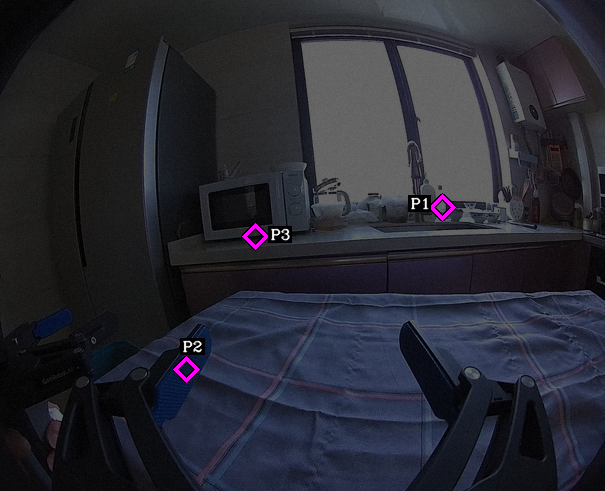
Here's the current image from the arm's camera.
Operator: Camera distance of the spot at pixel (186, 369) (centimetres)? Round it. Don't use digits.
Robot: eight centimetres
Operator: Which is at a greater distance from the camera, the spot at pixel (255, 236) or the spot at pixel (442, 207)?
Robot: the spot at pixel (442, 207)
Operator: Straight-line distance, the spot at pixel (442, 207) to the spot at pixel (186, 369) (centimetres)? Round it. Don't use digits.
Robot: one hundred forty-one centimetres
